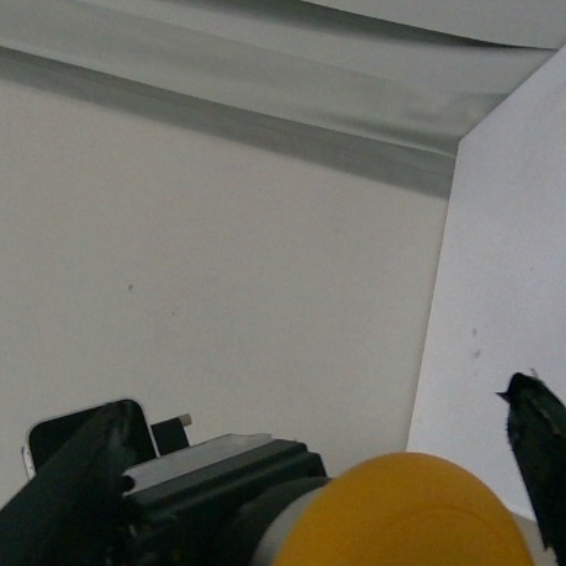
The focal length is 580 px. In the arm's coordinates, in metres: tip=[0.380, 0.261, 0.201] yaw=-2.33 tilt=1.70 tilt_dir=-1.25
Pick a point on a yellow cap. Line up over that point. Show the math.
Yellow cap: pixel (406, 539)
Spot straight below the gripper: right of the picture
Offset right in the picture ≈ -0.004 m
Offset up in the picture ≈ -0.032 m
Picture right, in the arm's axes = (cos(yaw), sin(yaw)) = (cos(-2.33), sin(-2.33)) = (-0.688, -0.725)
Picture up, in the arm's axes = (-sin(yaw), cos(yaw)) = (0.725, -0.688)
Move = offset right × picture right + offset up × picture up = -0.004 × (-0.688, -0.725) + (-0.032) × (0.725, -0.688) = (-0.020, 0.025) m
Goal = tip + move = (0.380, 0.261) + (-0.020, 0.025) = (0.360, 0.286) m
Distance to move = √((-0.020)² + 0.025²) = 0.032 m
Already lined up (within 0.02 m)? 0.032 ≥ 0.02, so no
